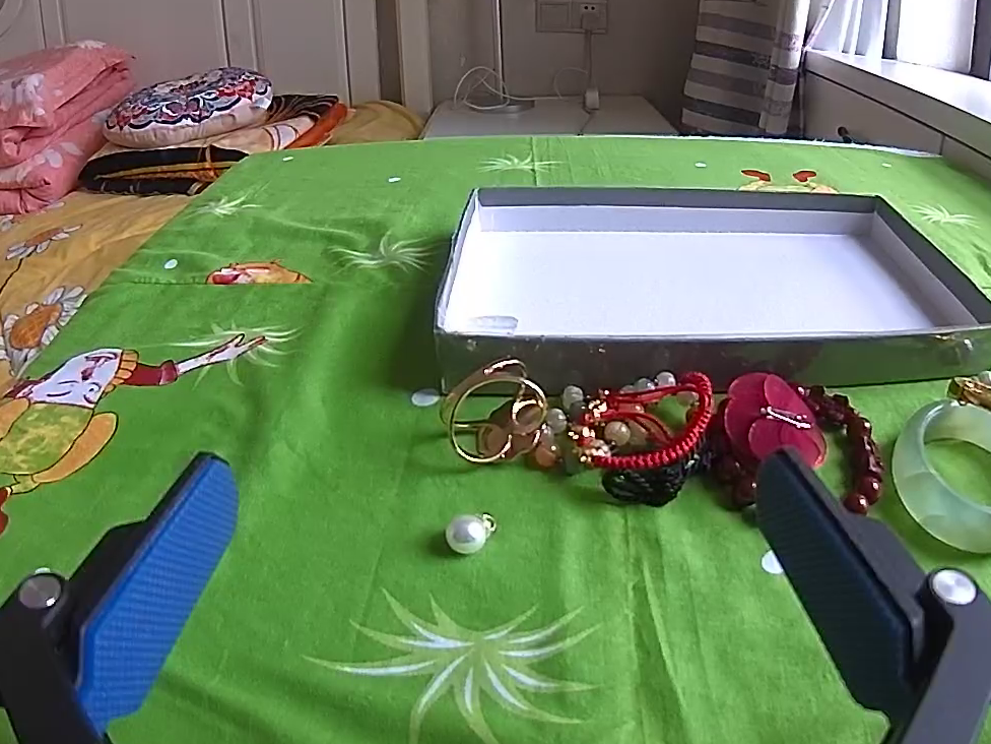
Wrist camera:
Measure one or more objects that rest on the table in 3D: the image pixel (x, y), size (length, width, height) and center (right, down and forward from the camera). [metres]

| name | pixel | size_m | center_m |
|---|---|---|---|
| gold bangle | [521, 420] | [0.043, 0.030, 0.033] | [0.005, 0.014, 0.249] |
| red cord bracelet | [604, 408] | [0.058, 0.043, 0.022] | [0.059, 0.025, 0.241] |

